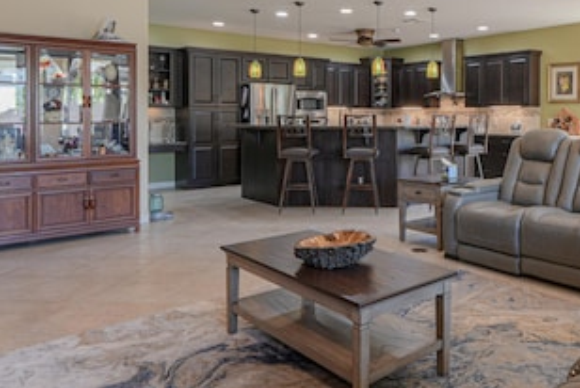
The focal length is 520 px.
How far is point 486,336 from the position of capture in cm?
290

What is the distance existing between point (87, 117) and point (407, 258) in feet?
13.5

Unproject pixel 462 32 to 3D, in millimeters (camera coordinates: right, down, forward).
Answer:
(3062, -2866, 8705)

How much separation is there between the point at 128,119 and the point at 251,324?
11.6ft

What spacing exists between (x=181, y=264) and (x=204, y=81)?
4.86m

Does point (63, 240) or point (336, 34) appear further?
point (336, 34)

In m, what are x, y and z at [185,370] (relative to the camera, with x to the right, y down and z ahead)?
(-0.46, 0.84, 2.86)

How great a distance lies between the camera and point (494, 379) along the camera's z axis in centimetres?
245

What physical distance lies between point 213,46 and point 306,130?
3.44 m

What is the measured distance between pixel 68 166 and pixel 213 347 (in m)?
3.27

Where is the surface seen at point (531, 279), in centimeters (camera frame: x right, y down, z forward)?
(182, 66, 376)

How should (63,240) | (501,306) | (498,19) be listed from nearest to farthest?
(501,306)
(63,240)
(498,19)

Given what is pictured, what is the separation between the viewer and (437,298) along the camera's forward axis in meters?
2.48

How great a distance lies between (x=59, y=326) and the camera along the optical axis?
11.8 ft

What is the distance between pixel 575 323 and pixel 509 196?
5.02 feet

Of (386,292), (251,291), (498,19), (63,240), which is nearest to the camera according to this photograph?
(386,292)

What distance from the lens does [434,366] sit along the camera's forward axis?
263cm

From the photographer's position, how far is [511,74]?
832 cm

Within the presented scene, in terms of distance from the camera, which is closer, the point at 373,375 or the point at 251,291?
the point at 373,375

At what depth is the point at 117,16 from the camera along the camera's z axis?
592 cm

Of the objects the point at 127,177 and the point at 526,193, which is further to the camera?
the point at 127,177

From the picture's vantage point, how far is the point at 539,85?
8.06 m

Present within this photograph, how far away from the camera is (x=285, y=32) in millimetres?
9176
